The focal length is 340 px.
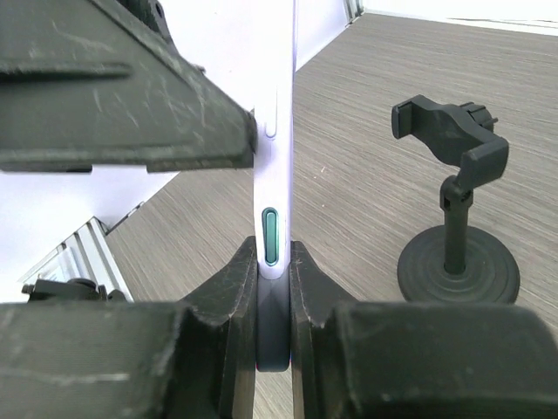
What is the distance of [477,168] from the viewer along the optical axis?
6.92 inches

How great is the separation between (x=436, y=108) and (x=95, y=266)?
0.569 meters

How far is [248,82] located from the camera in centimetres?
70.7

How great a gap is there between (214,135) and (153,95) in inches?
0.73

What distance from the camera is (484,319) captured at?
0.033 m

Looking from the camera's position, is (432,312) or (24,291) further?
(24,291)

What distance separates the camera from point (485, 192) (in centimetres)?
39.0

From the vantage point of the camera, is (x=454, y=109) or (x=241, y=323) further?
(x=454, y=109)

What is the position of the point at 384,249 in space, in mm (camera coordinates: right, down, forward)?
(122, 47, 397)

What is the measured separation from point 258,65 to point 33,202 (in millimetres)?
642

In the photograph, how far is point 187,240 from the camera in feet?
1.728

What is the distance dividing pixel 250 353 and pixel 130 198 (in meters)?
0.663

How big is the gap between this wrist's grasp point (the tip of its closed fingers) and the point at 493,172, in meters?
0.126

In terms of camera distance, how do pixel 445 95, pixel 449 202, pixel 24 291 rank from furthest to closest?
pixel 445 95
pixel 24 291
pixel 449 202

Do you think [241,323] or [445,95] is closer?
[241,323]

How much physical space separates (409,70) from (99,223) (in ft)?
2.063

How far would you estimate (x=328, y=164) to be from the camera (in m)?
0.508

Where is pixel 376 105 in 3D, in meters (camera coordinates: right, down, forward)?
(0.153, -0.165, 0.543)

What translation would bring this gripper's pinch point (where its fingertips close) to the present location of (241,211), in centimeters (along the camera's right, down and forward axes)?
(-5.7, -1.4, 37.0)

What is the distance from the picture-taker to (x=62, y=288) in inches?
14.16

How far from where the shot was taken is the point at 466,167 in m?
0.179

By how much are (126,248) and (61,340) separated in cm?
59.2

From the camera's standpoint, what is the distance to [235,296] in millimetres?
85

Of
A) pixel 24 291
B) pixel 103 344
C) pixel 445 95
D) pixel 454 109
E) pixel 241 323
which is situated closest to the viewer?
pixel 103 344

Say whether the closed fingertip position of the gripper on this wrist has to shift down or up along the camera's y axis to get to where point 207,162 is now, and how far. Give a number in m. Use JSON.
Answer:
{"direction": "up", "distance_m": 0.030}

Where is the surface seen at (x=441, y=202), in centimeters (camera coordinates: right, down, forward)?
(12.1, -0.5, 25.5)

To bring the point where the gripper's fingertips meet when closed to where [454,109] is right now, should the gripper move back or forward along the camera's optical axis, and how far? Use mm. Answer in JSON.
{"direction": "forward", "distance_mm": 48}
